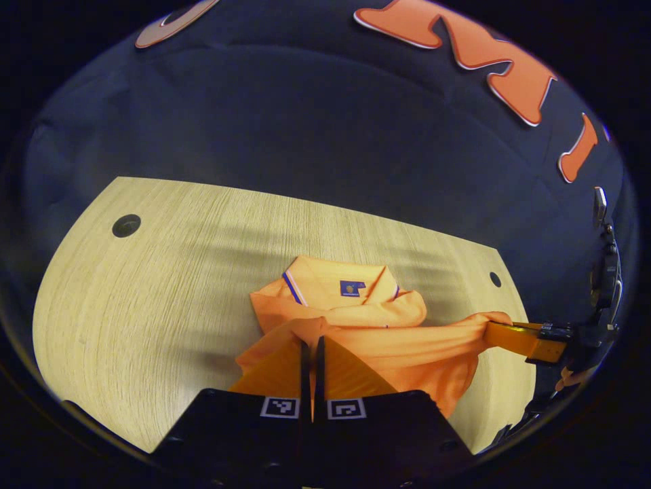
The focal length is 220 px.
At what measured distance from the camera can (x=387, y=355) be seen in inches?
7.05

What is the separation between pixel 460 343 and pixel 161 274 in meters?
0.395

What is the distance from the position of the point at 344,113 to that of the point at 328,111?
2.4 centimetres

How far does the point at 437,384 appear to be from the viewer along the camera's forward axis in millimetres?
196

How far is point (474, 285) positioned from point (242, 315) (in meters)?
0.485

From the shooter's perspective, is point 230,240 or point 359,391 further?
point 230,240

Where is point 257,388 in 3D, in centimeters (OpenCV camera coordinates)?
(-3.1, 7.5, 7.6)

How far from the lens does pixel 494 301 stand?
1.324 ft

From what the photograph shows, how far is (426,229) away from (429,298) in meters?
0.210

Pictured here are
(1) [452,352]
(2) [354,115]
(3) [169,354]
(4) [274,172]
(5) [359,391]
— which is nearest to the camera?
(5) [359,391]

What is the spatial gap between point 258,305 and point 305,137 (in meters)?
0.290

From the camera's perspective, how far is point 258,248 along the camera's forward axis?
12.37 inches

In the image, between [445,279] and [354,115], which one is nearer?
[354,115]

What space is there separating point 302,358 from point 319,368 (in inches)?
0.55

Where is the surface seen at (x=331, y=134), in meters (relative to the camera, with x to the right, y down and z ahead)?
(0.011, -0.197, 0.302)

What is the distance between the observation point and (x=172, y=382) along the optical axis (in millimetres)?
144

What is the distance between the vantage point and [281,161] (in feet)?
1.136

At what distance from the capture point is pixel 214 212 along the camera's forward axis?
1.097 feet

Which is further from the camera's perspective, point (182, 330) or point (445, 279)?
point (445, 279)

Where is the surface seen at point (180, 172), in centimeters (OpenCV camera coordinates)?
(-28.5, -16.4, 33.7)

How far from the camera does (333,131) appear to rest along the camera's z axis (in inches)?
11.70

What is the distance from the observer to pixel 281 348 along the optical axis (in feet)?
0.390

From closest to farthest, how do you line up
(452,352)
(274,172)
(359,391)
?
(359,391) → (452,352) → (274,172)
